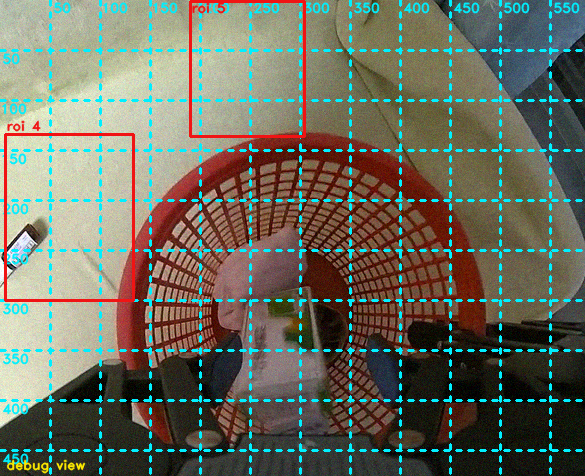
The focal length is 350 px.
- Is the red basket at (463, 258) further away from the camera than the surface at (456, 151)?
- no
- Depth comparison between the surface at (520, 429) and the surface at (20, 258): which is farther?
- the surface at (20, 258)
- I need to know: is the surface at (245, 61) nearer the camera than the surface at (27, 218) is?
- no
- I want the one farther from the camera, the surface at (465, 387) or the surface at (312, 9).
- the surface at (312, 9)
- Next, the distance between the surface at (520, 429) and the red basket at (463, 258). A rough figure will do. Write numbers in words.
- fifteen centimetres
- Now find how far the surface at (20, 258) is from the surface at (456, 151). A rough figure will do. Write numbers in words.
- fifty-five centimetres
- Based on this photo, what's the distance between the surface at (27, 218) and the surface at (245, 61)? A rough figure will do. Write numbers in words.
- thirty-four centimetres
